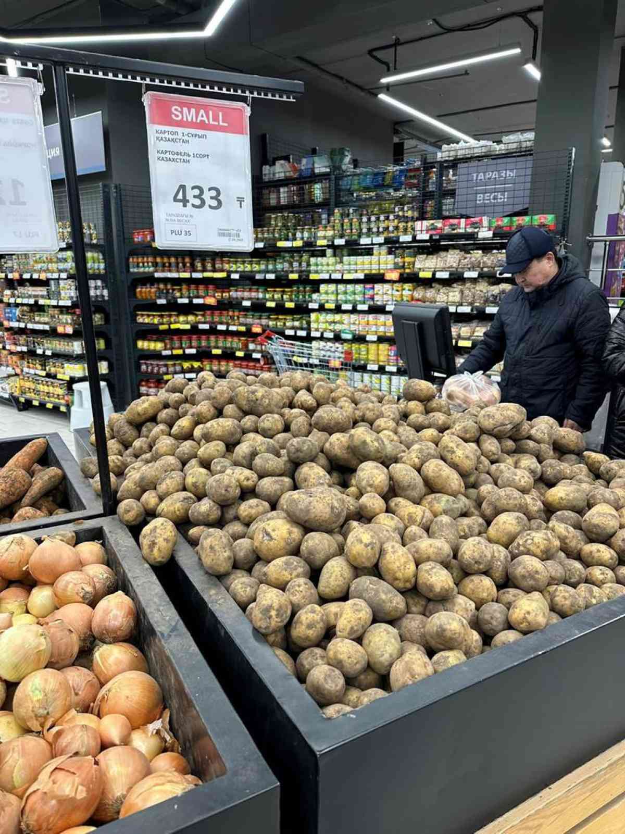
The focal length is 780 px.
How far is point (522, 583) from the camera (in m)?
1.277
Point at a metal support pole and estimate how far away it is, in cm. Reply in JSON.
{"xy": [83, 284], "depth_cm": 146.8}
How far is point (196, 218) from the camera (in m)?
1.668
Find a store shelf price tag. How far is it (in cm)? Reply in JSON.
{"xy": [200, 172], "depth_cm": 164.6}
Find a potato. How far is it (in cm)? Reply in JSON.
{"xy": [378, 598], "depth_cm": 122.2}
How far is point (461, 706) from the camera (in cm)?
104.5
